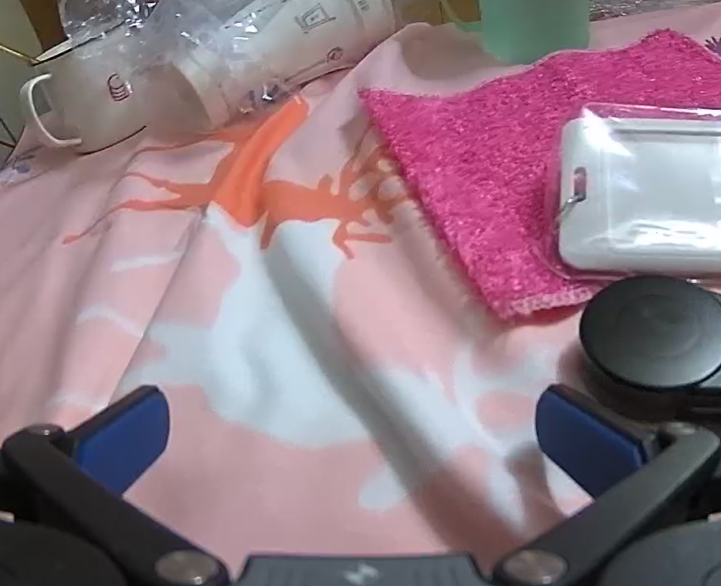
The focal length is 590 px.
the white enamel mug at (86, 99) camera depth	0.38m
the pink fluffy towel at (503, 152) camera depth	0.26m
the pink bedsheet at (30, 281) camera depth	0.28m
